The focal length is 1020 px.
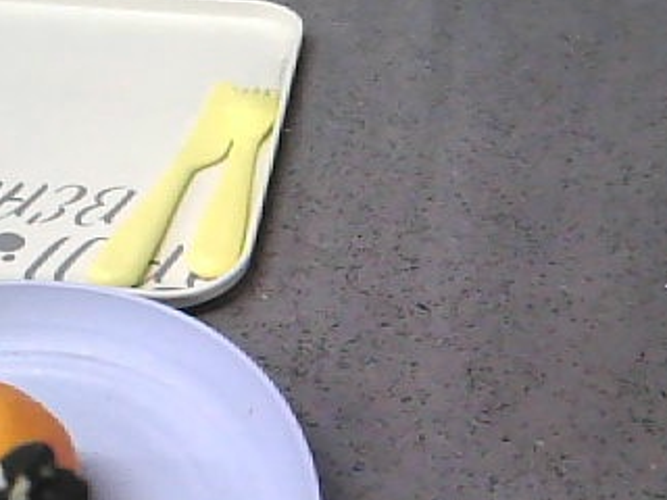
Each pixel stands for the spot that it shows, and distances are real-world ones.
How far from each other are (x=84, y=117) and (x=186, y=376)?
0.21 m

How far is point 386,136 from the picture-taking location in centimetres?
52.3

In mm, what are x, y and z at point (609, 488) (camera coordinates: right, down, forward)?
(95, 82, 354)

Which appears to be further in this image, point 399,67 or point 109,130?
point 399,67

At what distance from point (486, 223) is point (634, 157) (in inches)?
3.88

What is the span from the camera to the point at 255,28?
600 mm

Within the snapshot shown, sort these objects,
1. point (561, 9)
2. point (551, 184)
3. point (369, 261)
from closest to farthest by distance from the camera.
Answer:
point (369, 261), point (551, 184), point (561, 9)

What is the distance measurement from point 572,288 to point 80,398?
0.20m

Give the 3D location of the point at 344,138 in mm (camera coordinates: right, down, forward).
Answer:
(6, -57, 520)

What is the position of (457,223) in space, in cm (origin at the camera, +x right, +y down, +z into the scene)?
(5.7, -1.2, 46.7)

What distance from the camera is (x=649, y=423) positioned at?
0.38 meters

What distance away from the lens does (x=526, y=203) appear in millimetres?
480

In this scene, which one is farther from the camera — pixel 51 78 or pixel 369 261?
pixel 51 78

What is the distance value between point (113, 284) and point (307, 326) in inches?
3.19

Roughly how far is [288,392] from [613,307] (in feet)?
0.47

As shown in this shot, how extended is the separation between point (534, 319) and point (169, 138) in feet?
0.68

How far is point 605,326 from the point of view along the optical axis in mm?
416

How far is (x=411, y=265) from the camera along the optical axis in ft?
1.46

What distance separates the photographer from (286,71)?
1.790 feet

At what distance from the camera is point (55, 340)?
0.39m

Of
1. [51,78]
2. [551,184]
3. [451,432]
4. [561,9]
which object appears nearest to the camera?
[451,432]

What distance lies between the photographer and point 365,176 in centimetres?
49.5

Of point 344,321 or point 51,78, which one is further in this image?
point 51,78
